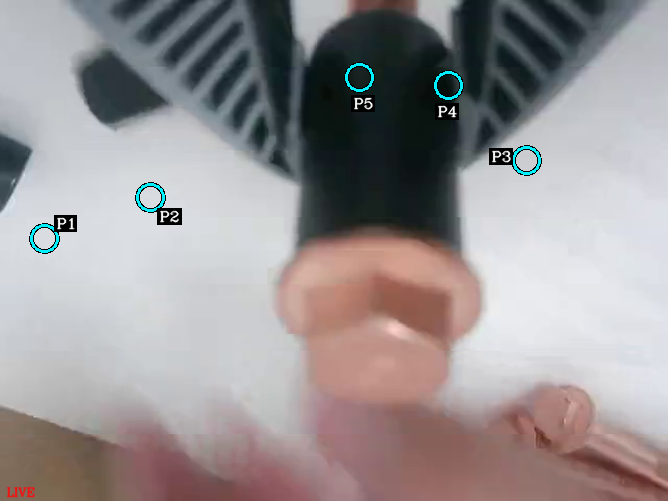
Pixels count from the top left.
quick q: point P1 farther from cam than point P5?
Yes.

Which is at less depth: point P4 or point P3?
Point P4.

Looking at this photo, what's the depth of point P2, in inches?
About 13.5 inches.

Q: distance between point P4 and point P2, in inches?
About 10.8 inches.

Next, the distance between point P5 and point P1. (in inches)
About 13.0 inches.

